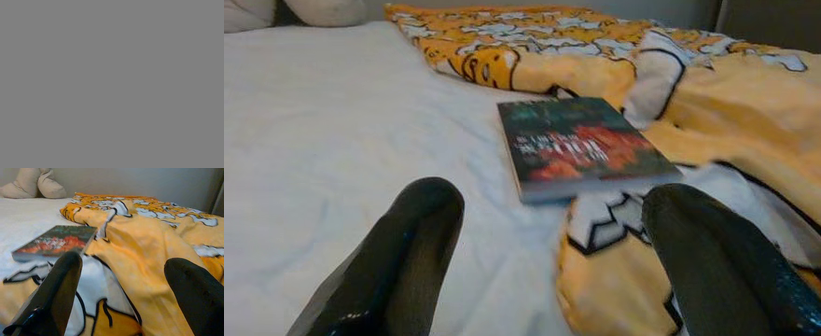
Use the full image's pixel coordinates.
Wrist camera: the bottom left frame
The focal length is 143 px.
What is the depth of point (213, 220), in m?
0.571
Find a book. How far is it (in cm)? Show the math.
Pixel: (56, 242)
Edge pixels: (13, 259), (95, 227)
Size in pixels = √((95 - 13)² + (259 - 227)²) = 88 px
Actual size ≈ 22.8 cm
Distance = focal length × actual size / size in pixels = 143 × 22.8 / 88 = 37.1 cm
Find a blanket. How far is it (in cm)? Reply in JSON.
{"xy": [147, 248], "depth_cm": 26.1}
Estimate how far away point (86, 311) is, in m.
0.224
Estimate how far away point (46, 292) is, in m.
0.060
